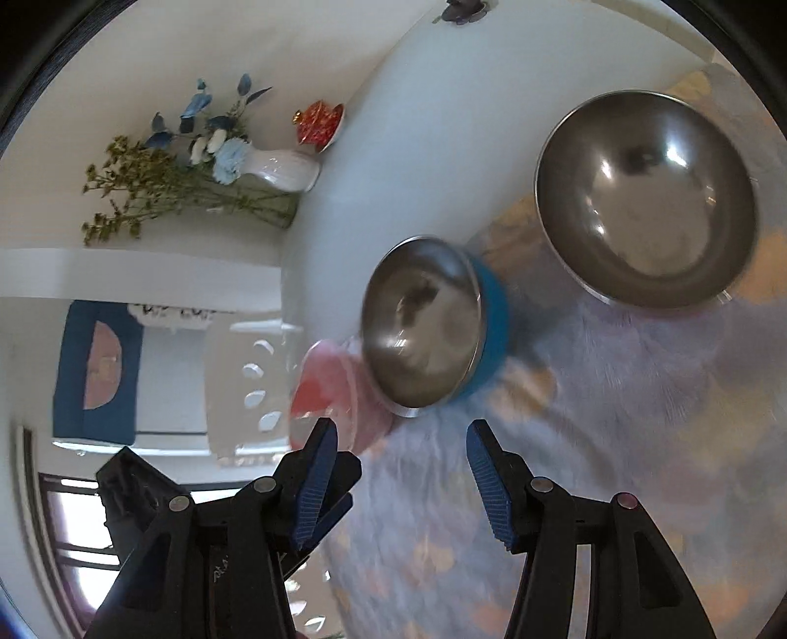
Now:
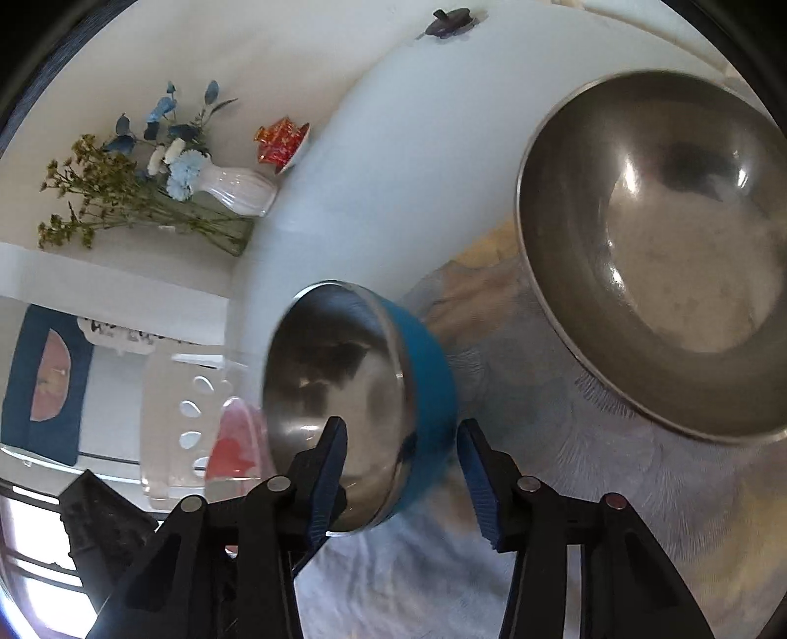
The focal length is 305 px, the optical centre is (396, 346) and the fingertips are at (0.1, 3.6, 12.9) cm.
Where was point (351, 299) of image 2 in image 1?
[434, 248]
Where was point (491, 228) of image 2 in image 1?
[519, 196]
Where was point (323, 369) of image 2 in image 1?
[410, 299]
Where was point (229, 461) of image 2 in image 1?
[311, 400]
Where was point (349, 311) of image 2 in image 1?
[432, 257]
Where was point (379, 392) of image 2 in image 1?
[453, 313]
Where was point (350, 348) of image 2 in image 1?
[431, 282]
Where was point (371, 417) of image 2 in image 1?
[446, 332]
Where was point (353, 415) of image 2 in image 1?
[431, 331]
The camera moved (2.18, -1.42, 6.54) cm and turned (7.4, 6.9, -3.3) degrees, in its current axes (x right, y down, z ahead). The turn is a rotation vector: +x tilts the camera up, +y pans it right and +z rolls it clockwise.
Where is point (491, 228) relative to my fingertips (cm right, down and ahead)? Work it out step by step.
Same point in image 1: (519, 196)
Lens distortion: too large to triangulate
Depth: about 15.9 cm
Right of the camera: about 5.4 cm
Down from the camera: about -6.8 cm
From the fingertips = (right, down, depth) - fingertips = (5.4, -6.8, 15.9) - (0.1, 3.6, 12.9) = (5.3, -10.4, 3.0) cm
Between the fingers? no
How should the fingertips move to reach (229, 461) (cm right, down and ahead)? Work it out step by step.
Same point in image 1: (311, 400)
Lens distortion: too large to triangulate
Depth: about 25.6 cm
Right of the camera: about -16.8 cm
Down from the camera: about 11.5 cm
From the fingertips = (right, down, depth) - fingertips = (-16.8, 11.5, 25.6) - (0.1, 3.6, 12.9) = (-16.9, 7.9, 12.7) cm
Between the fingers? no
